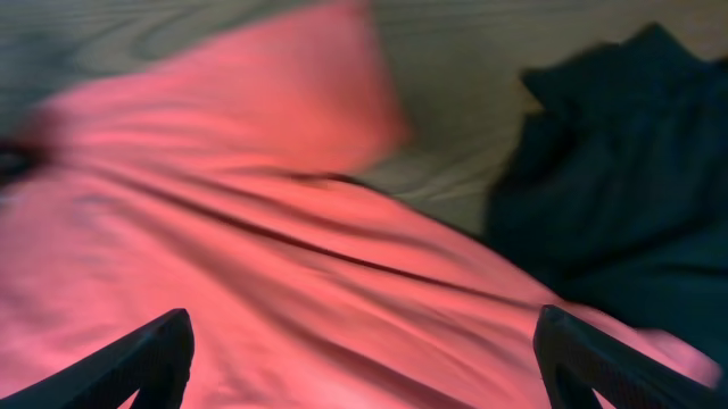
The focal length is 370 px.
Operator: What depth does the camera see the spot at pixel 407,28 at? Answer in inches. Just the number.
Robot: 16.8
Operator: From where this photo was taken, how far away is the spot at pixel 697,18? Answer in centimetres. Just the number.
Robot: 42.6
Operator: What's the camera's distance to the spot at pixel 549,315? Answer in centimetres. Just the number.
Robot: 9.2
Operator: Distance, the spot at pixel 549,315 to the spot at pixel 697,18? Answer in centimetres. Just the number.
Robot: 53.7
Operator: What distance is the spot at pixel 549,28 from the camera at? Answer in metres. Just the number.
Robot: 0.425
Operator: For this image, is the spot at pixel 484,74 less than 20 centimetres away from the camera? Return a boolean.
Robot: False
